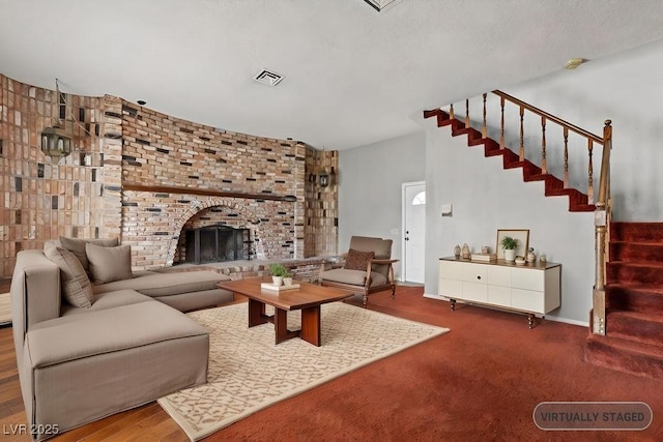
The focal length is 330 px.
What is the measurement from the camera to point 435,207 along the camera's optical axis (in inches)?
196

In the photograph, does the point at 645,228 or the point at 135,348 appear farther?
the point at 645,228

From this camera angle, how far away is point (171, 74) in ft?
12.3

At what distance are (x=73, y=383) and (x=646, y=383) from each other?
3.65 m

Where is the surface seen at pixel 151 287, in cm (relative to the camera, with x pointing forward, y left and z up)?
(365, 198, -73)

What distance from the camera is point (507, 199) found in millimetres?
4223

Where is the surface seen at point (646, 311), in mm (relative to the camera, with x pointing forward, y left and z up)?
(2803, -2662, -761)

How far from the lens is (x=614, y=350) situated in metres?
2.57

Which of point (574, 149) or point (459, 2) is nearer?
point (459, 2)

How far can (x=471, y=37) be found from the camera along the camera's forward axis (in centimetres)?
300

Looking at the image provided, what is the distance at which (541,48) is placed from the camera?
3174 millimetres

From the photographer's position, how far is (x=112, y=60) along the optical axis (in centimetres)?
346

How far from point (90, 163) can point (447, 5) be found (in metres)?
4.81

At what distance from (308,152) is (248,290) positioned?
4540mm

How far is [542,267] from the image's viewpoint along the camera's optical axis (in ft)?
11.6

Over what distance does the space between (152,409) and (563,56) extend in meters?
4.59

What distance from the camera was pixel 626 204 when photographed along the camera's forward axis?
12.3 feet

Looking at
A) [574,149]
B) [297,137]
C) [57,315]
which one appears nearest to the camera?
[57,315]

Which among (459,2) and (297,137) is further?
(297,137)

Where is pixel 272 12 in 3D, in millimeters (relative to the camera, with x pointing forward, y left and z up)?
(2680, 472, 1680)

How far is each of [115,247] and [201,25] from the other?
2589 mm

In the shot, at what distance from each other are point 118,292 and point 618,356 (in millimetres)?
4339

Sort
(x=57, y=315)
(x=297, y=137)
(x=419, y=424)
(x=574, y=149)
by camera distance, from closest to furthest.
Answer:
(x=419, y=424), (x=57, y=315), (x=574, y=149), (x=297, y=137)
